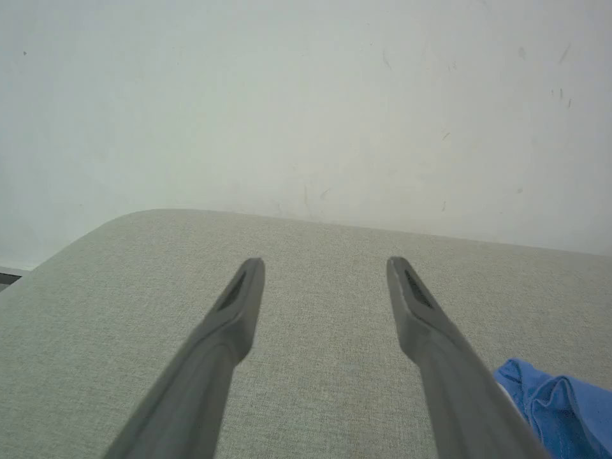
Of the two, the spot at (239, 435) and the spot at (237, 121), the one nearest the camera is the spot at (239, 435).
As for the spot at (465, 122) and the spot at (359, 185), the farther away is the spot at (359, 185).
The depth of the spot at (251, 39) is 20.4 in.
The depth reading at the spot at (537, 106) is 18.2 in.
